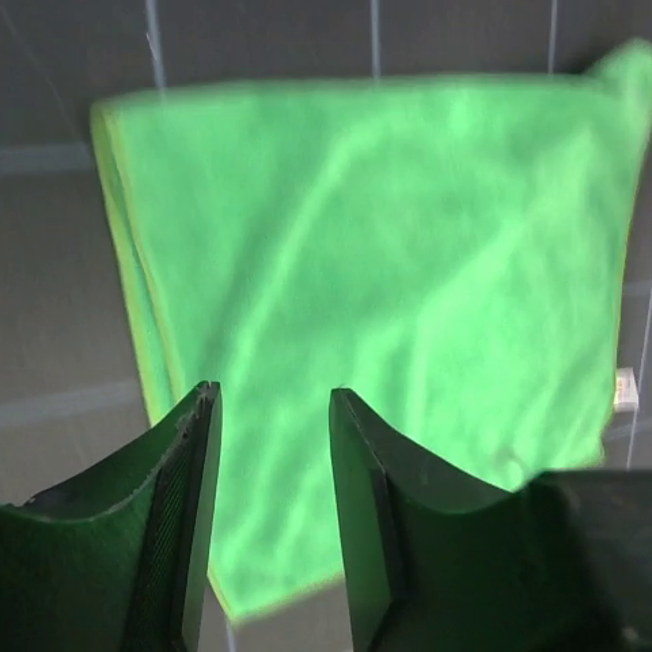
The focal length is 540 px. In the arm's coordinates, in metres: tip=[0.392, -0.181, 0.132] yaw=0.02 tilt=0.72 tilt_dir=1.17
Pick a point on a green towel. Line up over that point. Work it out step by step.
Green towel: at (408, 243)
Spot straight below the gripper: (194, 313)
Gap right in the image ≈ 0.115 m
Gap up in the image ≈ 0.031 m
Image right, in the arm's axes = (cos(yaw), sin(yaw)) = (cos(0.02), sin(0.02)) = (1.000, 0.020)
Image up, in the arm's axes = (-sin(yaw), cos(yaw)) = (-0.020, 1.000)
Move = gap right × image right + gap up × image up = 0.115 × (1.000, 0.020) + 0.031 × (-0.020, 1.000) = (0.114, 0.033) m
Target = tip + move = (0.392, -0.181) + (0.114, 0.033) = (0.506, -0.148) m
Distance to move = √(0.114² + 0.033²) = 0.119 m
Lined up before moving (within 0.02 m)? 0.119 ≥ 0.02, so no
